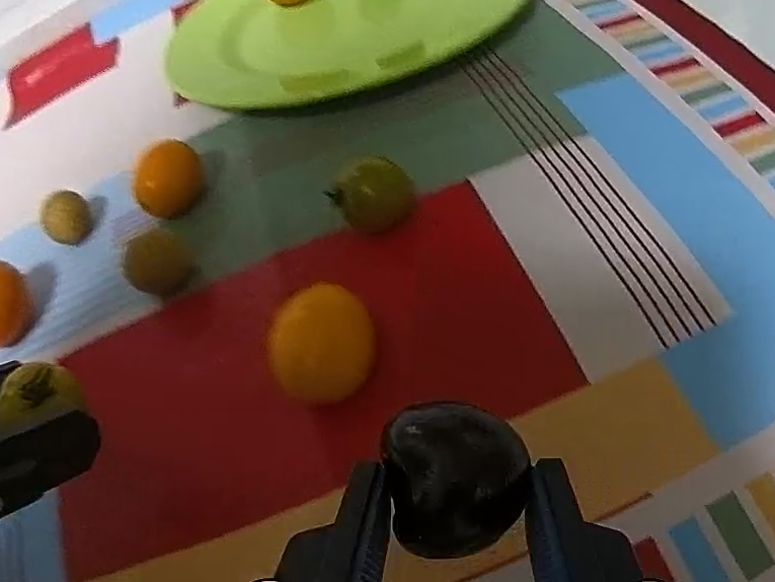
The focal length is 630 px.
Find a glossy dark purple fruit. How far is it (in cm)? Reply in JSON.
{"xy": [456, 465], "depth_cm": 10.3}
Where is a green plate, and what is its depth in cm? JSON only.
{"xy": [242, 54], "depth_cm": 32.6}
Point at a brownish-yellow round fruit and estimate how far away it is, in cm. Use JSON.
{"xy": [157, 265], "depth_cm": 22.0}
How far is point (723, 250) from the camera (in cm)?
20.5
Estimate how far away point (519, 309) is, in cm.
20.5
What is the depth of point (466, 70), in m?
0.287
